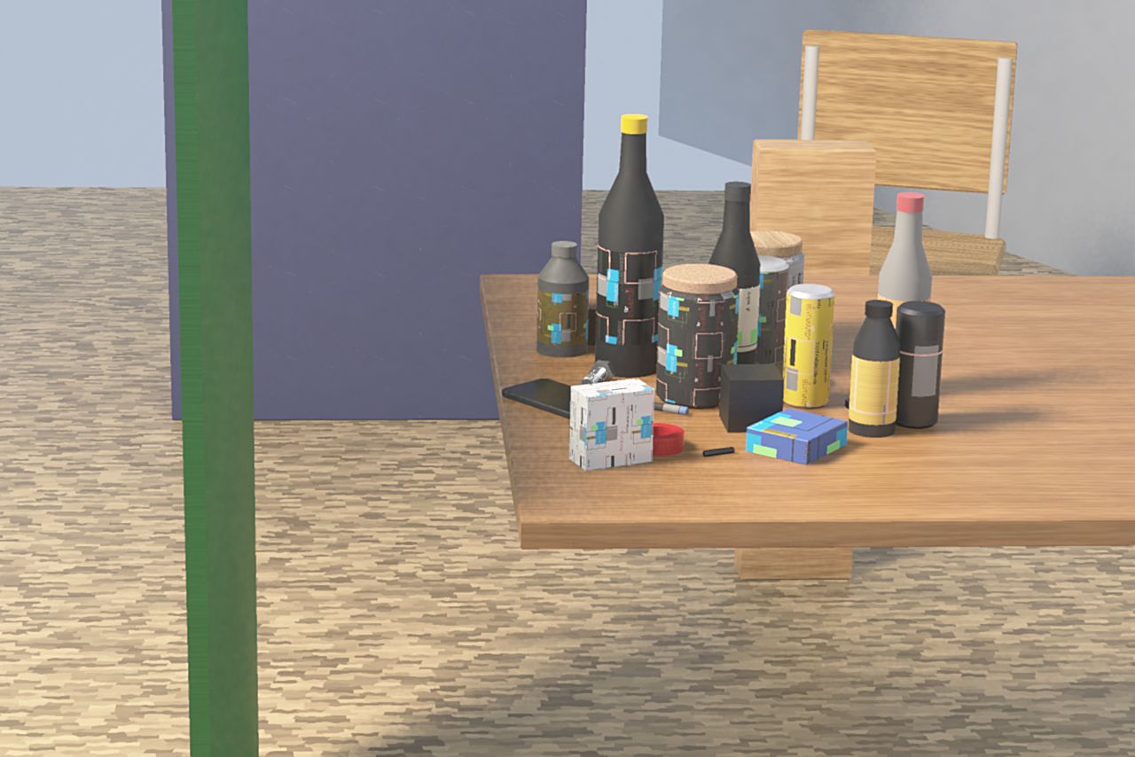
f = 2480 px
Operator: Please tell me the depth of the block at (749, 394) as seen from the camera.
Robot: 8.8 feet or so.
Operator: Which is farther out, pixel (1035, 112) or the box at (796, 436)?
Robot: Pixel (1035, 112) is the more distant one.
Operator: Tell me the distance from the viewpoint to the bottle at (630, 261).
Robot: That's 9.4 feet.
Operator: What's farther from the viewpoint: pixel (789, 308) or pixel (1058, 102)?
Robot: Pixel (1058, 102).
Operator: Report the depth value at pixel (773, 360).
Robot: I'd say 9.7 feet.
Operator: How far does pixel (774, 420) lie from the point of view of this shot?
Robot: 8.7 feet, roughly.
